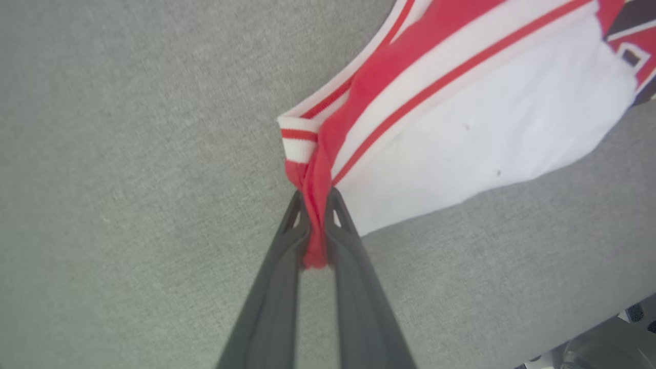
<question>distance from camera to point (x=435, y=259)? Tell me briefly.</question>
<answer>It's 15.1 cm away.</answer>
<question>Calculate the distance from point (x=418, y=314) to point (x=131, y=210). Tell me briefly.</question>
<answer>Best guess: 19.4 cm.</answer>
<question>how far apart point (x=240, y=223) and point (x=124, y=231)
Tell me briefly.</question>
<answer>It's about 7.9 cm.</answer>
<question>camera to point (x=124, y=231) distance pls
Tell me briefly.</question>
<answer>15.9 cm or so.</answer>
